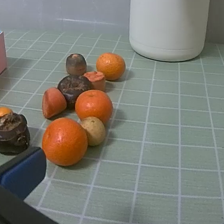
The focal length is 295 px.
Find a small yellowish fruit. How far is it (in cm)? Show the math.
Pixel: (93, 130)
Endpoints: (89, 116), (99, 144)
Size in pixels = √((99 − 89)² + (144 − 116)²) = 30 px
Actual size ≈ 2.8 cm
Distance from the camera = focal length × actual size ÷ size in pixels = 295 × 2.8 ÷ 30 = 27.5 cm
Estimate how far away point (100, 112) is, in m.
0.296
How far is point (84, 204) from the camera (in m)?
0.220
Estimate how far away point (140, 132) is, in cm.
31.2
